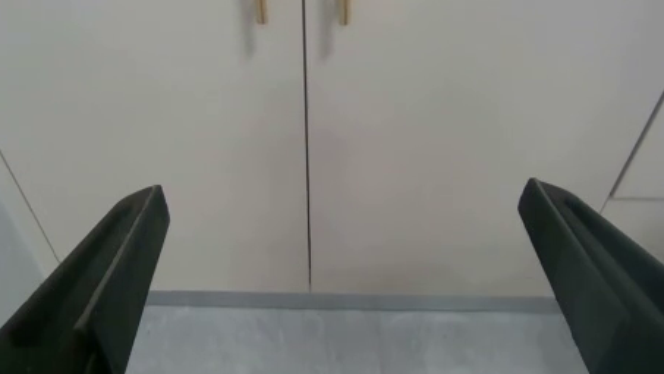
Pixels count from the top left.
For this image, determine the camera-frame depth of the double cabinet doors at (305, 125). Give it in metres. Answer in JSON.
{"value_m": 0.53}

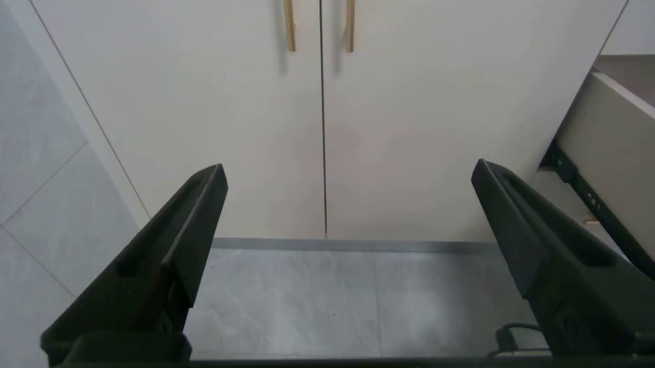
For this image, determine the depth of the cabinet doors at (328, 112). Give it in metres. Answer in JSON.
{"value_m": 0.51}

